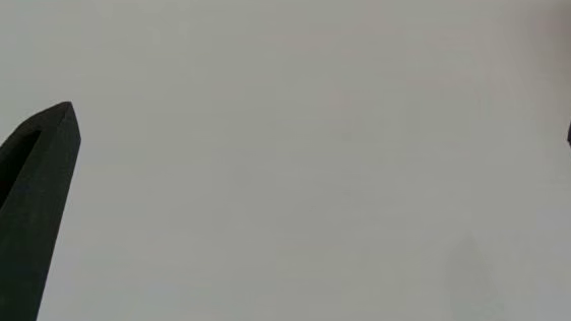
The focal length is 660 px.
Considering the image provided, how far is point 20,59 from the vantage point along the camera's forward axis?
1.331ft

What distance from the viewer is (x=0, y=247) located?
0.275 ft

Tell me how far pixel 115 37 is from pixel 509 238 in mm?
271

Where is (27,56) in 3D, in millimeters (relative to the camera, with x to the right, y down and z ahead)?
(-161, -65, 409)

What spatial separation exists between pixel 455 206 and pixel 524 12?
0.645ft

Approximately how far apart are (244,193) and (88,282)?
89 mm

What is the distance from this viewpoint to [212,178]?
1.147 ft

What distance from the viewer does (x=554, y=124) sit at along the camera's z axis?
39.1cm

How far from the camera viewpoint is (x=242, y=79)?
0.404 m

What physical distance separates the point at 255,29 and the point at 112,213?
0.171 m

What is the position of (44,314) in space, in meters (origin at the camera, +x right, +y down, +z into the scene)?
(-0.106, 0.068, 0.289)

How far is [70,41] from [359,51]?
0.187m

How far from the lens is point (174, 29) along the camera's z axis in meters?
0.434

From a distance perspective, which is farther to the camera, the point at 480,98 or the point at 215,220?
the point at 480,98

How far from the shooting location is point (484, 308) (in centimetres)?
30.4

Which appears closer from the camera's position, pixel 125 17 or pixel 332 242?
pixel 332 242

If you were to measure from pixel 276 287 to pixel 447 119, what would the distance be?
0.505 ft

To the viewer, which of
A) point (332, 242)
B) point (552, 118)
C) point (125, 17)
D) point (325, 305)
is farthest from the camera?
point (125, 17)

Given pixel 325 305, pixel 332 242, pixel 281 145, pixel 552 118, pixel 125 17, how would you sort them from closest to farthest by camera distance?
pixel 325 305
pixel 332 242
pixel 281 145
pixel 552 118
pixel 125 17

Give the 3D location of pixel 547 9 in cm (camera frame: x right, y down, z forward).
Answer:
(19.0, -11.0, 47.2)

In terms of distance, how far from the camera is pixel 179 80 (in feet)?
1.311

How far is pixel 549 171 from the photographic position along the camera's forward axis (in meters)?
0.364

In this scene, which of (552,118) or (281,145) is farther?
(552,118)
